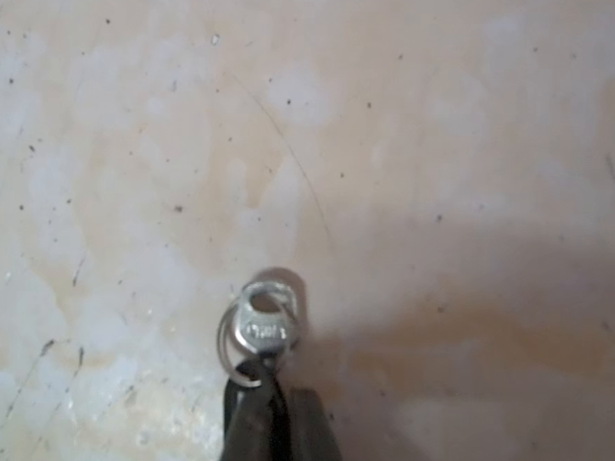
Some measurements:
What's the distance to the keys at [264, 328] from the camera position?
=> 10.6 cm
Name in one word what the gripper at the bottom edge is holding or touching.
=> Keychain
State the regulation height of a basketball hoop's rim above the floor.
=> 10 feet (about 3.05 metres)
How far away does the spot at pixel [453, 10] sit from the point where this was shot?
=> 9.7 cm
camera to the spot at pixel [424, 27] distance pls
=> 9.8 cm
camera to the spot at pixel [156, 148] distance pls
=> 11.5 cm
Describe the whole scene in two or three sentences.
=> A metal key on a split ring, attached to something black, lies on a pale, mottled surface with beige patches and dark specks. Dark gripper-like tips reach in from the bottom edge, and a soft shadow falls across the right side. The image is somewhat blurry.
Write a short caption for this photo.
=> Key and ring on a speckled surface
